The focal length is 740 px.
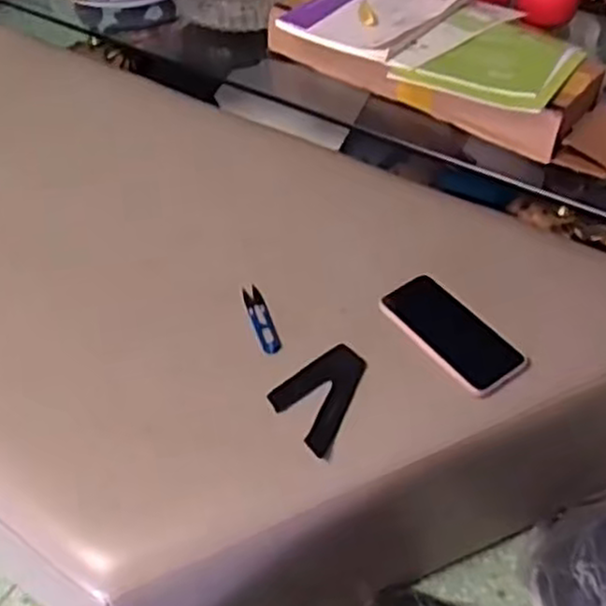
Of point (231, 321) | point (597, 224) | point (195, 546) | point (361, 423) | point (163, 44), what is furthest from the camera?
point (163, 44)

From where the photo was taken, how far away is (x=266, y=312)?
849 mm

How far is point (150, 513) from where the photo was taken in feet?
2.303

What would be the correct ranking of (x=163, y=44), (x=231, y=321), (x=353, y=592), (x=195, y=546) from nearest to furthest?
(x=195, y=546)
(x=231, y=321)
(x=353, y=592)
(x=163, y=44)

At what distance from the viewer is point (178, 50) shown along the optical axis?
128.0 cm

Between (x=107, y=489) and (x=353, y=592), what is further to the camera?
(x=353, y=592)

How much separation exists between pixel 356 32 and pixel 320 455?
23.75 inches

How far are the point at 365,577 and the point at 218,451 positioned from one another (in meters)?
0.317

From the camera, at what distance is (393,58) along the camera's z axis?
983 millimetres

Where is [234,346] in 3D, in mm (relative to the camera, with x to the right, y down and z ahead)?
(-76, 48, 812)

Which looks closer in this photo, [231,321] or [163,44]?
[231,321]

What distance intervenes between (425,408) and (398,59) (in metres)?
0.480

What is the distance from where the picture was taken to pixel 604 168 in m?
0.931

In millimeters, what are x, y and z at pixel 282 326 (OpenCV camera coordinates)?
(-23, 26, 831)

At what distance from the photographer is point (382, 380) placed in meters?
0.780

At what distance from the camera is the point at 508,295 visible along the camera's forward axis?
817 millimetres

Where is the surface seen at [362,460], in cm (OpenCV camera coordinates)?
(5.7, 15.3, 73.1)

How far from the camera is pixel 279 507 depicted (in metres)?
0.689

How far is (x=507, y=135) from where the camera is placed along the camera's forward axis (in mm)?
987

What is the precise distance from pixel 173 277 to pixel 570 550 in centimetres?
58.5

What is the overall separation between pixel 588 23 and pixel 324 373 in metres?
0.894

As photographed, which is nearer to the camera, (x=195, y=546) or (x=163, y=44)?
(x=195, y=546)

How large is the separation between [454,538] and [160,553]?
0.460 metres
